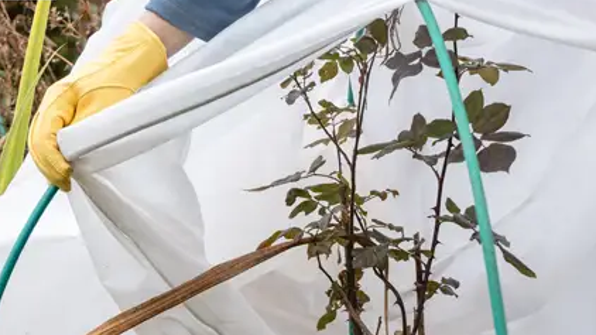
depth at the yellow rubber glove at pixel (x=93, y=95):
2.04 meters
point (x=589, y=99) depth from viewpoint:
2.27 meters
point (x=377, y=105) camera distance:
2.30 meters
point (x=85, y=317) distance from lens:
2.23 meters
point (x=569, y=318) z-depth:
2.33 meters
